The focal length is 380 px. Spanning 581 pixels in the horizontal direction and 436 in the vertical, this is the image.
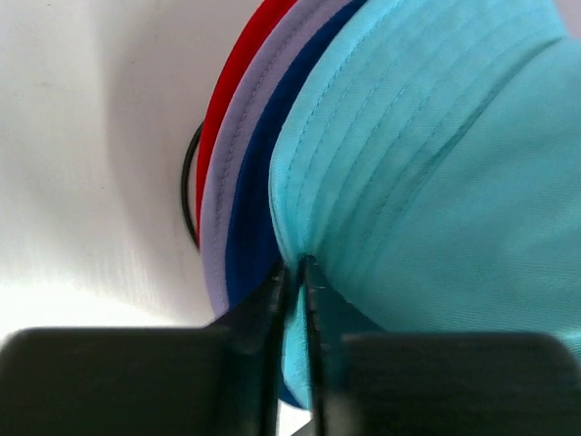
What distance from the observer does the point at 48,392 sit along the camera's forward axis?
0.104ft

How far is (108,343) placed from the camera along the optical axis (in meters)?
0.034

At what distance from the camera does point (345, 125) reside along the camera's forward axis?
13.9 centimetres

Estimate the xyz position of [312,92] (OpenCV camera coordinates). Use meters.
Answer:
(0.007, -0.042, 0.127)

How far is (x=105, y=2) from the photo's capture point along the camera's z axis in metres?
0.201

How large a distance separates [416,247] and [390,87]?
6.6 cm

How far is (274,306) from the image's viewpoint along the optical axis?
96 mm

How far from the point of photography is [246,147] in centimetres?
13.1

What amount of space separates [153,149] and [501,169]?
0.186m

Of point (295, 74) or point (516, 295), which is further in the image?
point (516, 295)

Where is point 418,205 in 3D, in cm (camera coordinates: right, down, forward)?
(5.4, -0.5, 16.1)

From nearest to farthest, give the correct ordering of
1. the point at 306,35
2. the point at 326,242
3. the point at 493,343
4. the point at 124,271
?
the point at 493,343 < the point at 306,35 < the point at 326,242 < the point at 124,271

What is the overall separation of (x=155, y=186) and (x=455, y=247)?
17.0cm

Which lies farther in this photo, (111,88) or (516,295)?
(111,88)

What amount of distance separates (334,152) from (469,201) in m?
0.067

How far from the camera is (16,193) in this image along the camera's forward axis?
184 millimetres

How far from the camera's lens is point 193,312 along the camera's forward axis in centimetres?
25.6
